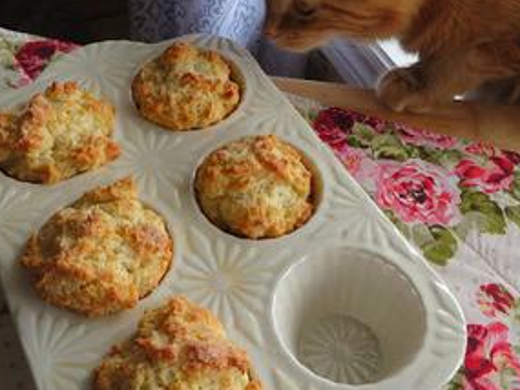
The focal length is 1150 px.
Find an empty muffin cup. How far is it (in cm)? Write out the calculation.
Position in the image: (349, 316)
Edges: (276, 288), (422, 341)
Apparent size = √((422 − 276)² + (341 − 288)²) = 155 px
Physical size ≈ 7.8 cm
Distance = focal length × physical size / apparent size = 1150 × 7.8 / 155 = 57.9 cm
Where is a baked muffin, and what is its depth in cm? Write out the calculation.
Position in the image: (99, 252)
Edges: (33, 283), (163, 223)
Apparent size = √((163 − 33)² + (283 − 223)²) = 143 px
Physical size ≈ 6.9 cm
Distance = focal length × physical size / apparent size = 1150 × 6.9 / 143 = 55.5 cm
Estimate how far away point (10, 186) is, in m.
0.59
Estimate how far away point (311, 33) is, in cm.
68.1
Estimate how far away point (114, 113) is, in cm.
62.7
